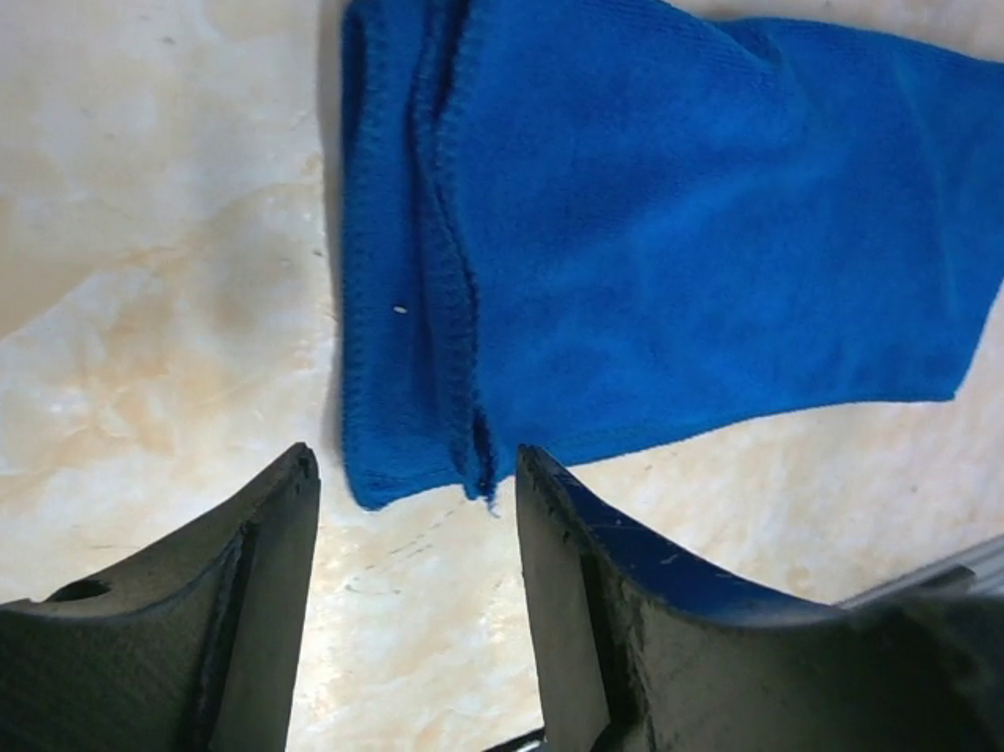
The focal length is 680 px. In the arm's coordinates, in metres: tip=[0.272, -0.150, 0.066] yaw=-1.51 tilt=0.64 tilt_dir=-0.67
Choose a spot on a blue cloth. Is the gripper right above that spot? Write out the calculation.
Blue cloth: at (690, 213)
Going straight down, the gripper lands at: (327, 370)
Gap right in the image ≈ 0.120 m
Gap up in the image ≈ 0.038 m
Image right, in the arm's axes = (cos(yaw), sin(yaw)) = (cos(-1.51), sin(-1.51)) = (0.061, -0.998)
Image up, in the arm's axes = (-sin(yaw), cos(yaw)) = (0.998, 0.061)
Move = gap right × image right + gap up × image up = 0.120 × (0.061, -0.998) + 0.038 × (0.998, 0.061) = (0.045, -0.117) m
New position = tip + move = (0.272, -0.150) + (0.045, -0.117) = (0.317, -0.267) m
Distance to move = √(0.045² + (-0.117)²) = 0.125 m
Lined up (within 0.02 m)? 0.125 ≥ 0.02, so no
